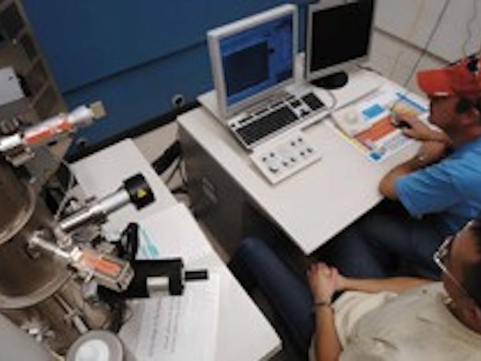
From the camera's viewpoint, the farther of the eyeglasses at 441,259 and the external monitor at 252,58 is the external monitor.
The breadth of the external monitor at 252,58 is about 0.43 m.
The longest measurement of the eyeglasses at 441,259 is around 0.15 m.
